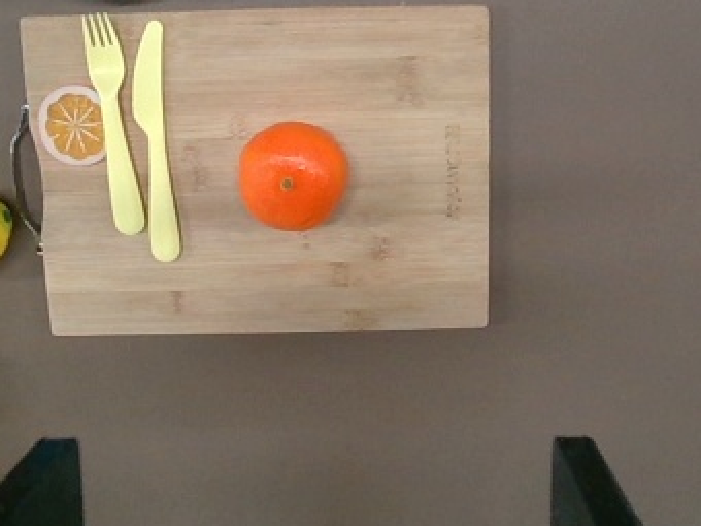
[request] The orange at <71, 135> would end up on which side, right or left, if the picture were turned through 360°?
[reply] left
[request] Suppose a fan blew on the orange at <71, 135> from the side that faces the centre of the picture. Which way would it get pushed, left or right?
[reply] left
